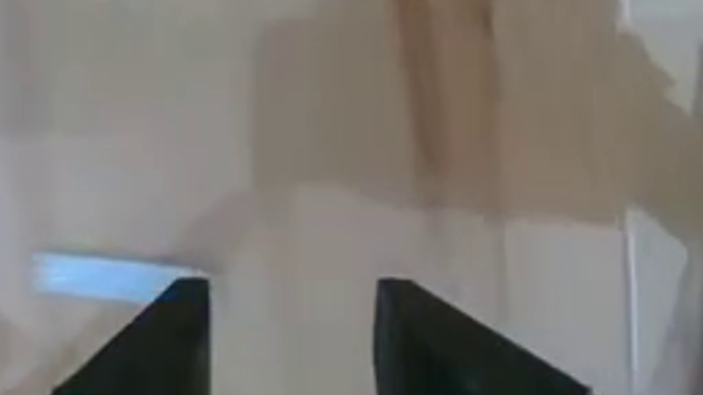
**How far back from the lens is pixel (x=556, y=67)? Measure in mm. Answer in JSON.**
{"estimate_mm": 172}

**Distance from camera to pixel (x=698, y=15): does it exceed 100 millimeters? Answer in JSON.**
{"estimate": true}

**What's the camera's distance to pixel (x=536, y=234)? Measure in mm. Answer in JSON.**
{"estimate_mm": 181}

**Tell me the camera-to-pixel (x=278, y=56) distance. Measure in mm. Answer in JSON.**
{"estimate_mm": 179}

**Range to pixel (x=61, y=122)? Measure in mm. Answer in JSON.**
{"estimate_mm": 190}

